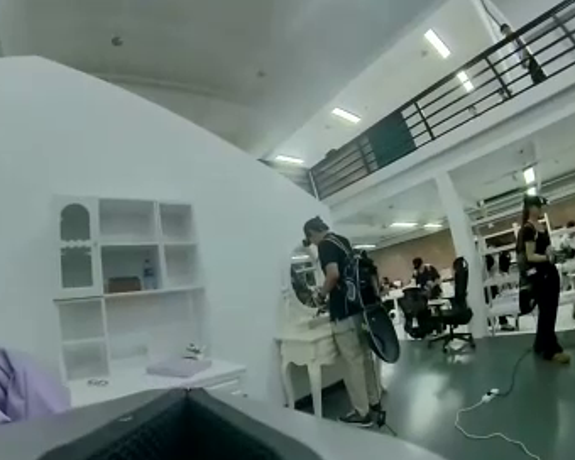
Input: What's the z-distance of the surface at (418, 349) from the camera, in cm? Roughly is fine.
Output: 358cm
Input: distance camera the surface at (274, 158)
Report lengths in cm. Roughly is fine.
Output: 780cm
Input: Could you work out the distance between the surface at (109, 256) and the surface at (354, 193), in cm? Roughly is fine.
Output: 445cm
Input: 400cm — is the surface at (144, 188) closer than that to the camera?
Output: yes
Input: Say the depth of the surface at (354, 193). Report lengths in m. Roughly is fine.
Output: 5.04m
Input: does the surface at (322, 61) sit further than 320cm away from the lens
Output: yes
